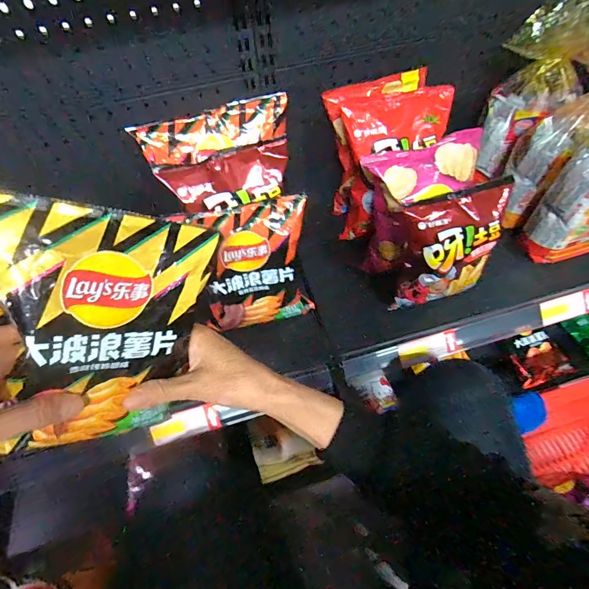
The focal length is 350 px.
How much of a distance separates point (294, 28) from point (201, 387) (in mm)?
463

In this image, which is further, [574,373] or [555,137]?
[574,373]

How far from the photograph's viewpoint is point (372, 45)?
1.657 ft

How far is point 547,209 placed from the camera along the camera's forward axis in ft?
1.71

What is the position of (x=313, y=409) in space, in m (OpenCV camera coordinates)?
(0.017, 0.106, 0.328)

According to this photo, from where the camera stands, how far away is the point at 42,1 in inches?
14.74

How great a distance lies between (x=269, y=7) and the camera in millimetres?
437

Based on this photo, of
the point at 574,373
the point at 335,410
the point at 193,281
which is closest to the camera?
the point at 193,281

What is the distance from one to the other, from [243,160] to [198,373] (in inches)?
11.23

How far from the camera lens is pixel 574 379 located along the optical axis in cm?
76.2

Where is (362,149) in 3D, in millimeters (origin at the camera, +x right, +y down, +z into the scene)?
(99, -213, 517)

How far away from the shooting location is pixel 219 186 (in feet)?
1.49

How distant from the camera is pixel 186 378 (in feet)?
1.03

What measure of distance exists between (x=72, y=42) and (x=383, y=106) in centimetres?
39.7

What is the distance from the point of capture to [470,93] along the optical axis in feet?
1.91

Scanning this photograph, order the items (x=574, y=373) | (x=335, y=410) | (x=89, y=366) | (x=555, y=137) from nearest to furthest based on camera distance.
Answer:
(x=89, y=366), (x=335, y=410), (x=555, y=137), (x=574, y=373)

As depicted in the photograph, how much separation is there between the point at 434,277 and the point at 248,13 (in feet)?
1.34

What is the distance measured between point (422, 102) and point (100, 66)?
0.43 meters

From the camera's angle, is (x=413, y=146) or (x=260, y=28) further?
(x=413, y=146)

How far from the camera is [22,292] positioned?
231 mm

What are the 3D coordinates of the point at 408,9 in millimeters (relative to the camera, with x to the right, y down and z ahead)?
(157, -392, 486)

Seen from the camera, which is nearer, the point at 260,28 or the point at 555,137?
the point at 260,28

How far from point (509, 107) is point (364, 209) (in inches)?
11.52
